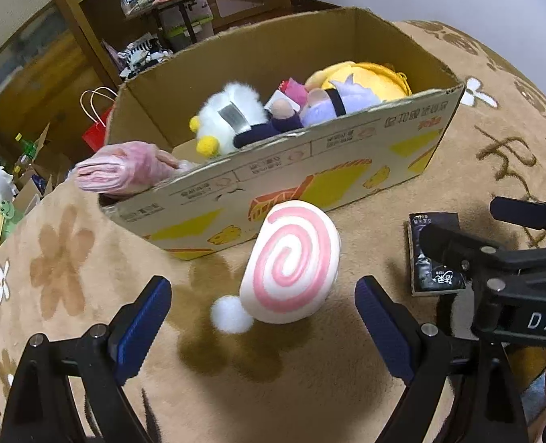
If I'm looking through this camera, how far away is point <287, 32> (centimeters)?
That's 17.7 cm.

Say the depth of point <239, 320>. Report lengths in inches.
Its depth is about 7.2 in.

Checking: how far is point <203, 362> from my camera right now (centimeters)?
Depth: 17.1 cm.

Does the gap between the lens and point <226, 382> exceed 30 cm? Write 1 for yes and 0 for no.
0

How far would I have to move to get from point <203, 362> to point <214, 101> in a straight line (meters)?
It's about 0.204 m.

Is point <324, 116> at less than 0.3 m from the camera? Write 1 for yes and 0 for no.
1

